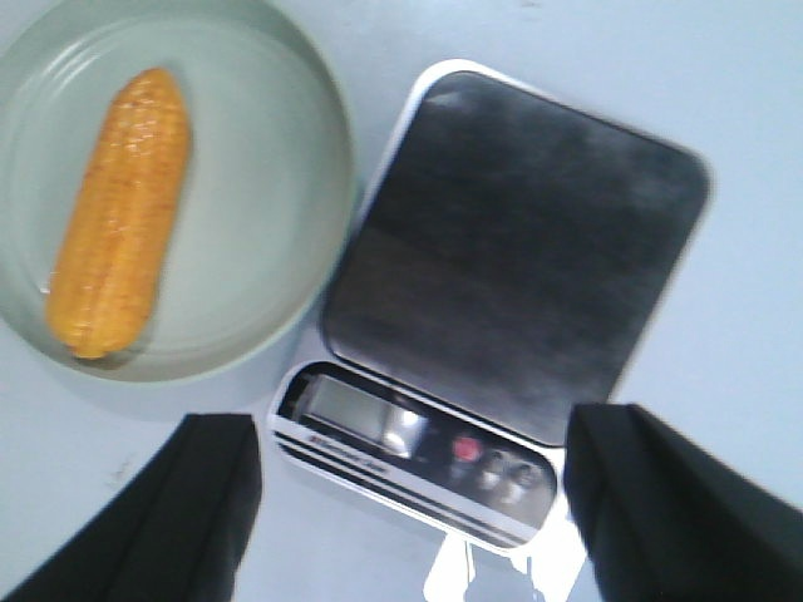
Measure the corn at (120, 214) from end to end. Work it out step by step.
Actual size ~ 13.8 cm
Endpoints: (86, 357), (155, 68)
Size in pixels = sqrt((155 - 86)**2 + (357 - 68)**2) = 297 px
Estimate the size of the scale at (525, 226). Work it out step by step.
Actual size ~ 20.1 cm
Endpoints: (397, 509), (575, 109)
Size in pixels = sqrt((575 - 397)**2 + (509 - 109)**2) = 438 px
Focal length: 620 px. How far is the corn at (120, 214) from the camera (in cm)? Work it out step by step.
Depth = focal length * actual size / size in pixels = 620 * 13.8 / 297 = 28.8 cm
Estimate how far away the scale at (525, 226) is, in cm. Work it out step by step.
Depth = focal length * actual size / size in pixels = 620 * 20.1 / 438 = 28.5 cm
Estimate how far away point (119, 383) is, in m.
0.293
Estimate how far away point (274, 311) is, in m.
0.301
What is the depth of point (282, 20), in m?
0.297
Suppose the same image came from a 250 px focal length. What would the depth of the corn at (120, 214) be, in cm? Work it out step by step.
Depth = focal length * actual size / size in pixels = 250 * 13.8 / 297 = 11.6 cm
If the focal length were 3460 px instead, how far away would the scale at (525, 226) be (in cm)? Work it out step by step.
Depth = focal length * actual size / size in pixels = 3460 * 20.1 / 438 = 158.8 cm
